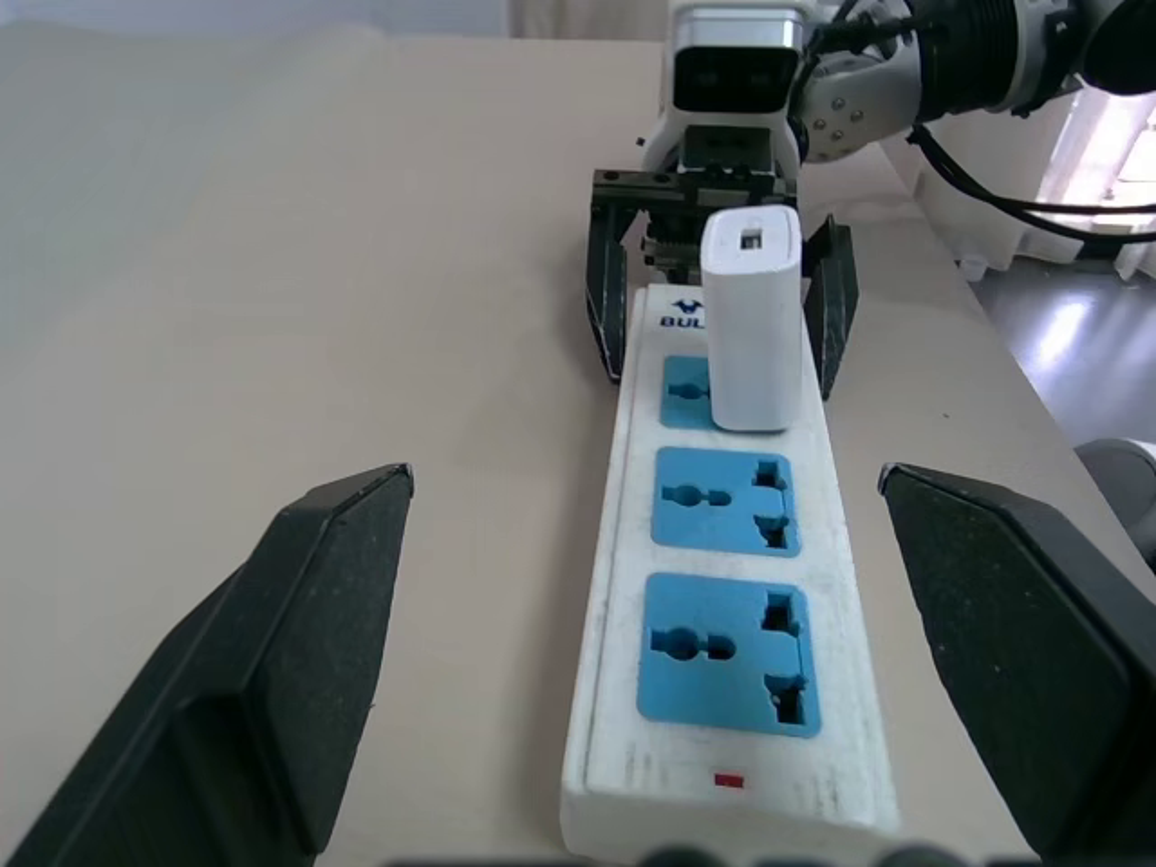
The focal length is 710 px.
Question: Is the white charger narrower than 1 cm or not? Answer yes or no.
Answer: No.

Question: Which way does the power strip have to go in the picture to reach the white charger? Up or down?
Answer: up

